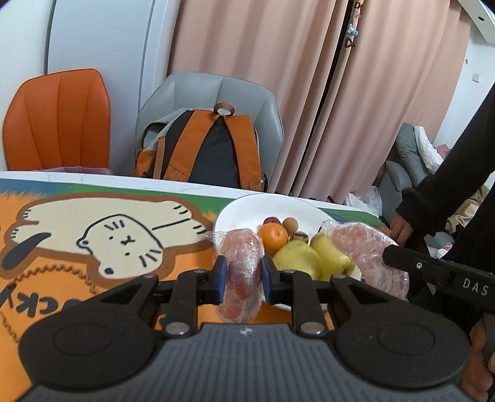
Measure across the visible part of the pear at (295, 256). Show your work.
True size ≈ 4.9 cm
Edges: (277, 251), (320, 263)
Size in pixels = √((320 - 277)² + (263 - 251)²) = 45 px
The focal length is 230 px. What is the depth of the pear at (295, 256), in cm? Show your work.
Depth = focal length × true size / size in pixels = 230 × 4.9 / 45 = 25.0 cm
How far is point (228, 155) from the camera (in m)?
0.62
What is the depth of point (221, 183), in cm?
59.9
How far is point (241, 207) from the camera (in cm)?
33.1
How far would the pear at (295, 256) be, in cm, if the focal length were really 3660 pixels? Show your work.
Depth = focal length × true size / size in pixels = 3660 × 4.9 / 45 = 398.5 cm
